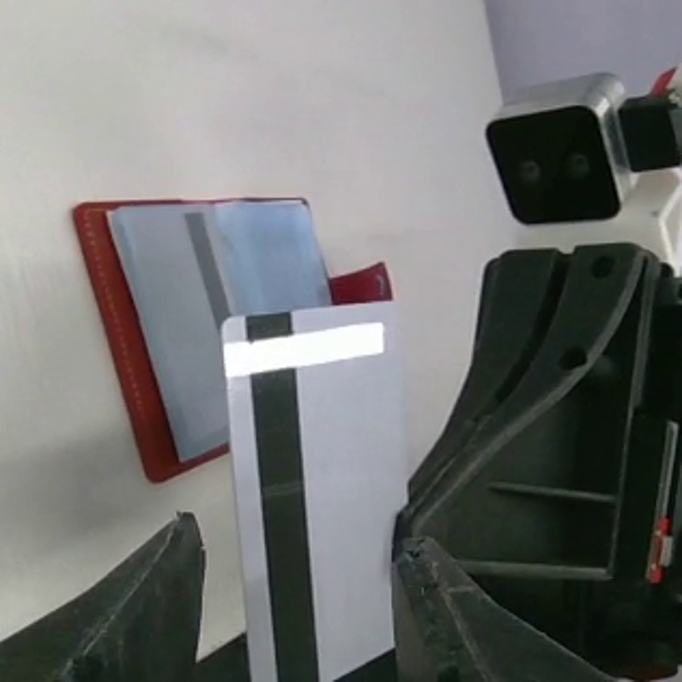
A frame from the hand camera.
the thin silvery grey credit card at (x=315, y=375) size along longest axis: 83 millimeters.
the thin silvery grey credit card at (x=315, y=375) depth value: 181 millimeters.
